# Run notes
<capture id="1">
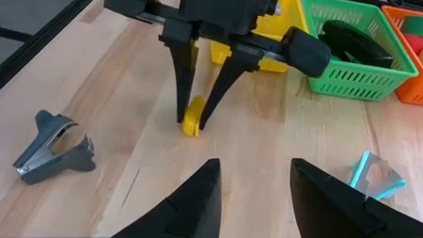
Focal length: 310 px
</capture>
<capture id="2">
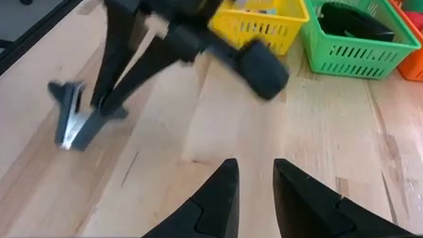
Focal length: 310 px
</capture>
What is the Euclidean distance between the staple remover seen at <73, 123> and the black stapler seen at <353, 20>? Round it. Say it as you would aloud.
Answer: thirteen inches
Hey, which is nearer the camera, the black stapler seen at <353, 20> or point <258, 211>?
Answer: point <258, 211>
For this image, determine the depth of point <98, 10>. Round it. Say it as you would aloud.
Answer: fifteen inches
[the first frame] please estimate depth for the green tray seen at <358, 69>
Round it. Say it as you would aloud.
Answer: twelve inches
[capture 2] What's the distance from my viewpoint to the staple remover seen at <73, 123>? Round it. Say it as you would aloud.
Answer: nine inches
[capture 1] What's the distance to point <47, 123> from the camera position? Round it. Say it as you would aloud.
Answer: ten inches
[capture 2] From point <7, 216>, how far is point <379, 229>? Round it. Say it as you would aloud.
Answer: nine inches
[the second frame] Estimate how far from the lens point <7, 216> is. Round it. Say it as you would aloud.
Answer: eight inches
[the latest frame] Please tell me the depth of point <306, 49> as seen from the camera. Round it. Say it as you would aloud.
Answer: fourteen inches
